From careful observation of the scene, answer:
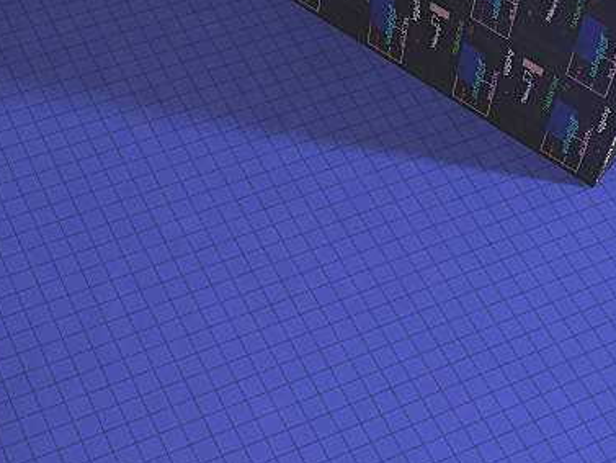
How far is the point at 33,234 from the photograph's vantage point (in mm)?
599

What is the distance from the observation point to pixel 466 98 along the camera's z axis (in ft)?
2.157

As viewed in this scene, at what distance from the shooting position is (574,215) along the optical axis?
0.627 m

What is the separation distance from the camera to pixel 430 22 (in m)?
0.639

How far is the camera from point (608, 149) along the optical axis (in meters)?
0.613
